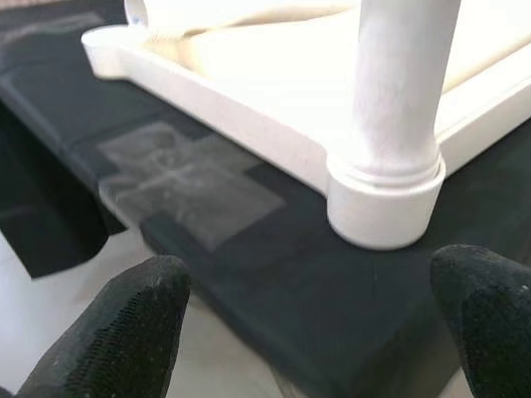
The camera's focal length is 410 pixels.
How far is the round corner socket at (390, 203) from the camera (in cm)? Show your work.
Physical span ≈ 5.4 cm
Edges: (327, 205), (434, 203)
Apparent span = sqrt((434 - 327)^2 + (205 - 203)^2) = 107 px
Distance from the camera = focal length * physical span / apparent span = 410 * 5.4 / 107 = 20.7 cm
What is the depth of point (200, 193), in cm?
25.2
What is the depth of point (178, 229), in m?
0.228
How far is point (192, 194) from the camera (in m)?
0.253
